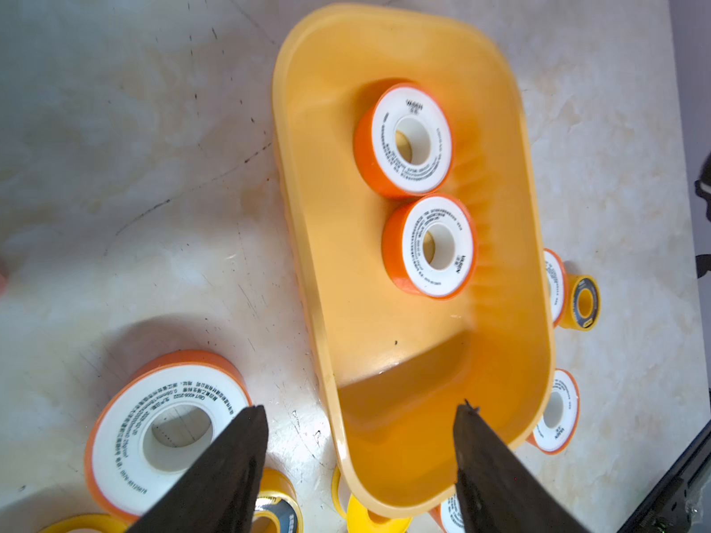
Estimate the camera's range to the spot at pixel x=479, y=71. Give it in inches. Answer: It's 7.4 in away.
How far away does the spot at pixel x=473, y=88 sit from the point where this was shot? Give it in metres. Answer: I'd estimate 0.197 m.
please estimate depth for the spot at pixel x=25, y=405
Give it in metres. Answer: The camera is 0.137 m from the spot at pixel x=25, y=405.
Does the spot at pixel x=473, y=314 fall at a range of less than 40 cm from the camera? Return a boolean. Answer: True
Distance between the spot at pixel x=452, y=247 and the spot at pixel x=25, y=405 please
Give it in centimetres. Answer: I'd say 24.8 cm.
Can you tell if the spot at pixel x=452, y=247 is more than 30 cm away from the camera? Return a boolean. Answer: False
